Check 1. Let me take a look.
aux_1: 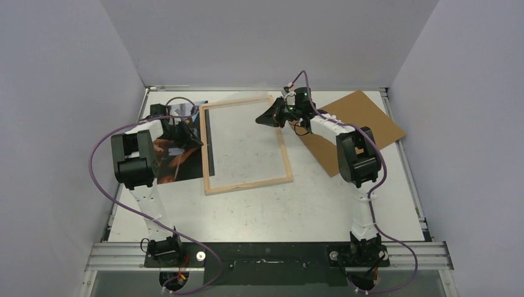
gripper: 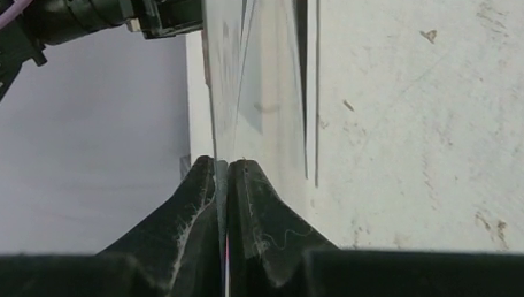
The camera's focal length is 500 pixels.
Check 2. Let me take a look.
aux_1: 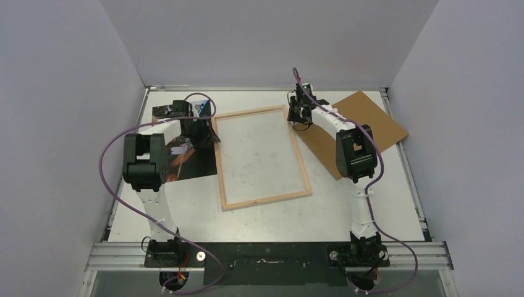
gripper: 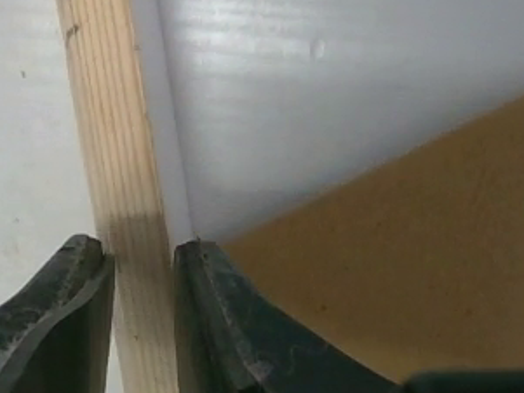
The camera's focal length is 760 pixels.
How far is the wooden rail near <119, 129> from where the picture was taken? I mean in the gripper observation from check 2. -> 0.162 meters
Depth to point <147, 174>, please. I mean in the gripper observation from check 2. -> 0.164 meters
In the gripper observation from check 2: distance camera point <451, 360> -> 0.171 meters
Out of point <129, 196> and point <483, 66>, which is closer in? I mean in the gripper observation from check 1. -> point <483, 66>
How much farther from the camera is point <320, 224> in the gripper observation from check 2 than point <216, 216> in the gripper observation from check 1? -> 0.071 meters
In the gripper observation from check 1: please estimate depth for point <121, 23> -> 0.405 meters
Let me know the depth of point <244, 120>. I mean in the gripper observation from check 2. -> 0.166 meters
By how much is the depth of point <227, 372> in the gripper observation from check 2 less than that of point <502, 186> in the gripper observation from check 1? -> 0.139 meters
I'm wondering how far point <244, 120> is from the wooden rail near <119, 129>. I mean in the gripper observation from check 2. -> 0.027 meters
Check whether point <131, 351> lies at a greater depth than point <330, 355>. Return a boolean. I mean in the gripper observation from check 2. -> true
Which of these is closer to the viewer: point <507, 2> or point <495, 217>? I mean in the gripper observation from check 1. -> point <507, 2>
